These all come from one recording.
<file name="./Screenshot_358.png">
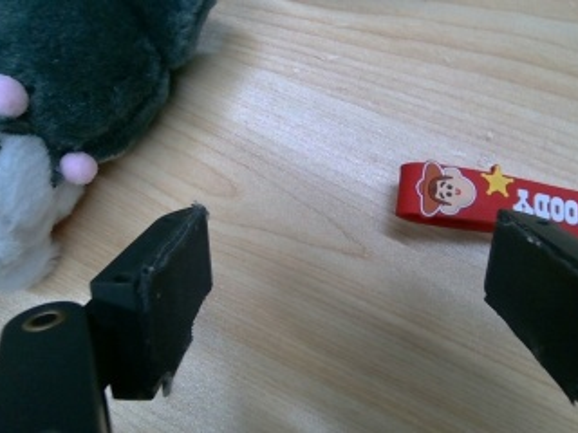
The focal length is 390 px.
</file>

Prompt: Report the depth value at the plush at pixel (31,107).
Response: 10.8 cm from the camera.

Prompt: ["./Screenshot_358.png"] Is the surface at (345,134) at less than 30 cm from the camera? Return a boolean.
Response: True

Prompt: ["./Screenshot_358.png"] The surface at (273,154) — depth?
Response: That's 14.0 cm.

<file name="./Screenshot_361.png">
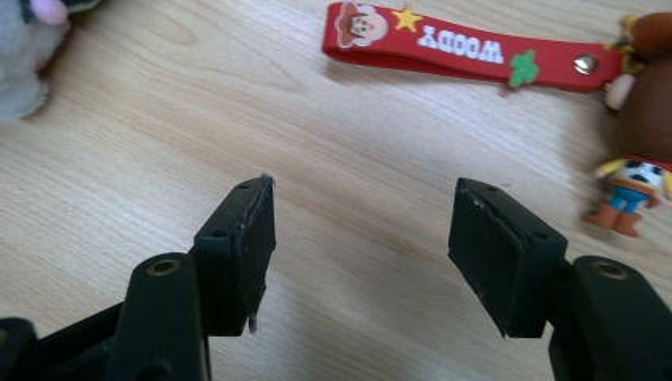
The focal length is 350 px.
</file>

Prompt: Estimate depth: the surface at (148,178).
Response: Depth: 13.4 cm.

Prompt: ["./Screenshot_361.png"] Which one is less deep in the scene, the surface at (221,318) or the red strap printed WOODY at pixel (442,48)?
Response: The surface at (221,318) sits closer.

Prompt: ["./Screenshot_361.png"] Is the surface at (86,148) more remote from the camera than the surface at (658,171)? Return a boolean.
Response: True

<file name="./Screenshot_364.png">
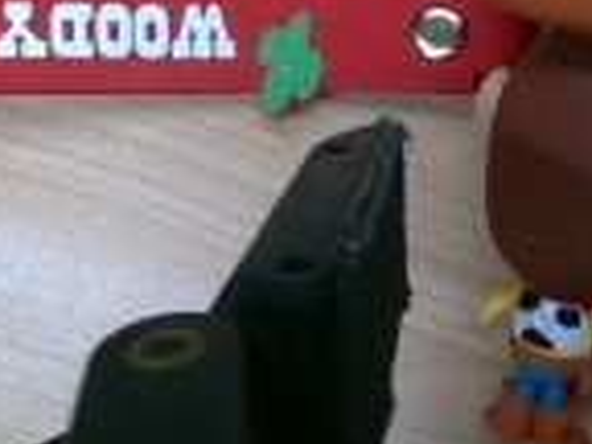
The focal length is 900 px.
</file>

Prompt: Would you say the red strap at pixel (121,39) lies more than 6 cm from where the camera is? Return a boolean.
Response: True

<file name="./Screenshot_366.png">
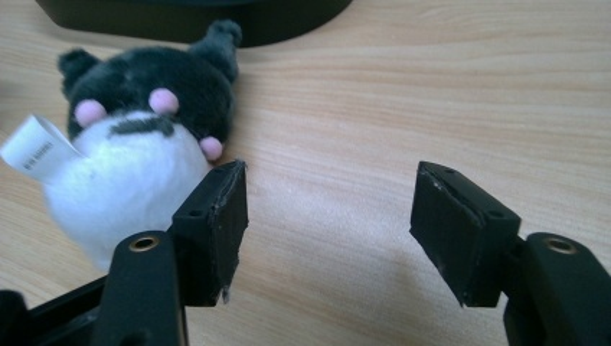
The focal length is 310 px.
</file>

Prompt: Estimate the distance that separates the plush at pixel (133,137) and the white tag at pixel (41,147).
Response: 2.5 cm

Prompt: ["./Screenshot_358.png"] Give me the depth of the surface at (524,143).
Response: The depth is 13.2 cm.

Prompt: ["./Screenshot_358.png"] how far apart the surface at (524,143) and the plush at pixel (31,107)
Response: Approximately 15.2 cm.

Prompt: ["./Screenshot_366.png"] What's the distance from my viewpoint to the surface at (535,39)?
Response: Somewhere near 17.4 cm.

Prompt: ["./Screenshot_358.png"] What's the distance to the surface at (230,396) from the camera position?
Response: It's roughly 12.0 cm from the lens.

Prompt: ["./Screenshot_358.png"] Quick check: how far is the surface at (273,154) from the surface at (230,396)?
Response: Roughly 8.0 cm.

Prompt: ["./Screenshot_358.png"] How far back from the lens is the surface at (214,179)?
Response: Somewhere near 13.9 cm.

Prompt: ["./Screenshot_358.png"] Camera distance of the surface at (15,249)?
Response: 10.8 cm, roughly.

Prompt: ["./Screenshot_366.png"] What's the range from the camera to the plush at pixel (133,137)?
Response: Looks like 10.5 cm.

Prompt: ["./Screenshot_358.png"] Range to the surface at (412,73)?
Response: 14.3 cm.

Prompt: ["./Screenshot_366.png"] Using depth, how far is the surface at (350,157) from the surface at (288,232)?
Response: roughly 4.6 cm

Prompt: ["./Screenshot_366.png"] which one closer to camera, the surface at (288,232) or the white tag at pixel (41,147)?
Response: The closer one is the white tag at pixel (41,147).

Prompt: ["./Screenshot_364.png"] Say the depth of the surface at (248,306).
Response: It's 7.5 cm away.

